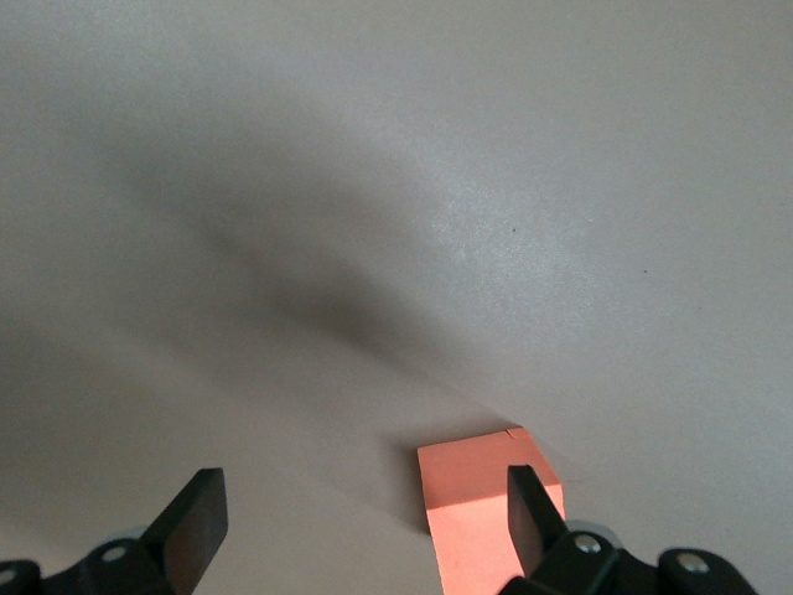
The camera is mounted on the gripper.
the pink block seen at (464, 471) depth (from camera)	23.8 cm.
end effector lateral offset to the pink block seen at (464, 471)	Right 4.4 cm.
